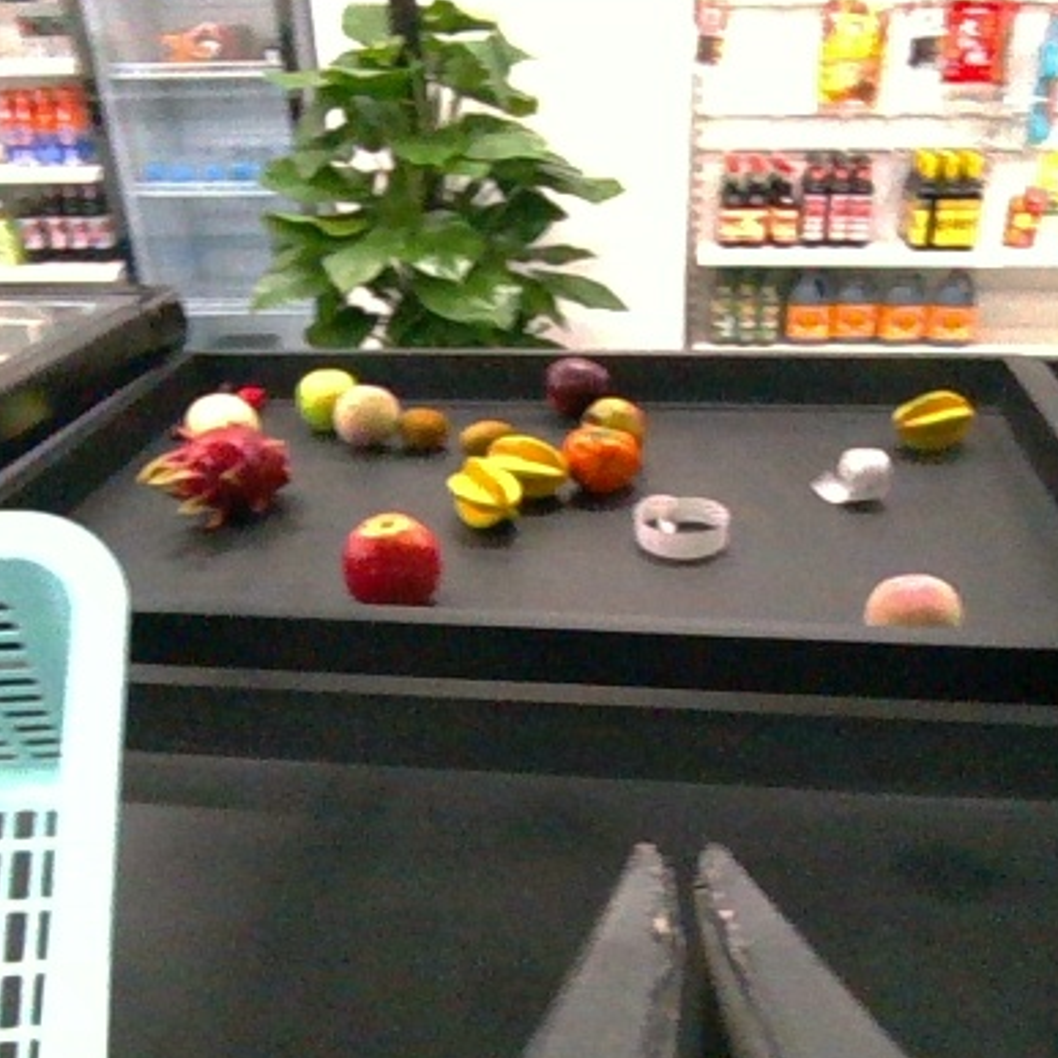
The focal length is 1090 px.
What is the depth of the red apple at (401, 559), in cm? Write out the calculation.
Real size ≈ 9.2 cm
Edge pixels: (343, 559), (441, 559)
Size in pixels = 441 − 343 = 98 px
Distance = focal length × real size ÷ size in pixels = 1090 × 9.2 ÷ 98 = 102.3 cm
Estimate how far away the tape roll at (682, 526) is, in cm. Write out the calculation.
Real size ≈ 10.0 cm
Edge pixels: (632, 530), (728, 530)
Size in pixels = 728 − 632 = 96 px
Distance = focal length × real size ÷ size in pixels = 1090 × 10.0 ÷ 96 = 113.5 cm
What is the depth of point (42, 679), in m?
0.440
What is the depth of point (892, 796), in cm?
78.8
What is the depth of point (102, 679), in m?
0.355
